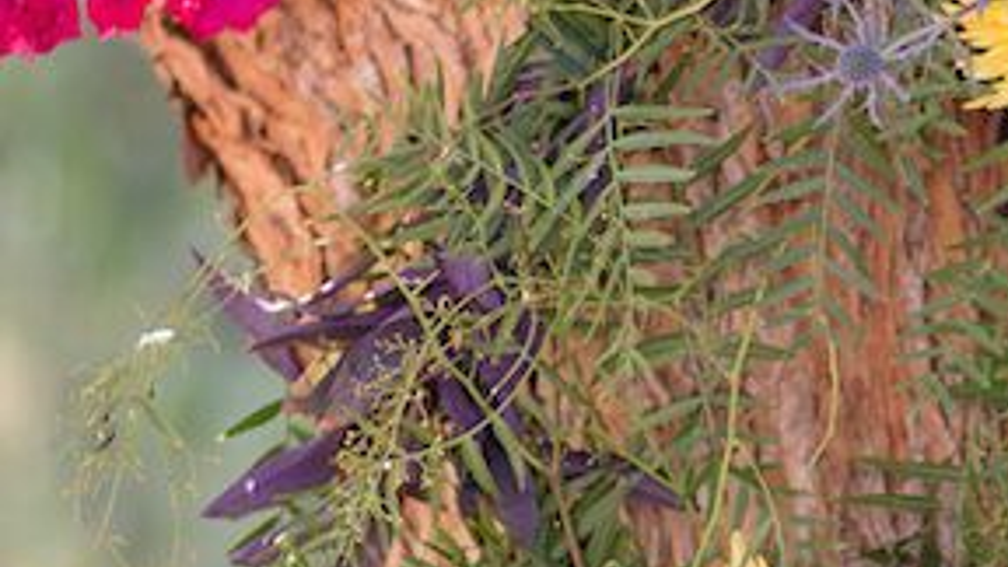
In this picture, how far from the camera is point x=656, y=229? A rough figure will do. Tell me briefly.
The camera is 1.5 m from point x=656, y=229.
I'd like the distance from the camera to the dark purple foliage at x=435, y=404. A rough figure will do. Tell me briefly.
About 1.6 m.
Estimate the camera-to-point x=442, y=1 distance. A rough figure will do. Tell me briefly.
Estimated at 1.7 m.
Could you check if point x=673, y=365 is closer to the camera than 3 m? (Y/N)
Y.
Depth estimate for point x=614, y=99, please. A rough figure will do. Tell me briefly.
Around 1.5 m.
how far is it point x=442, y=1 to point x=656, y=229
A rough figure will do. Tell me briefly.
I'd say 0.2 m.
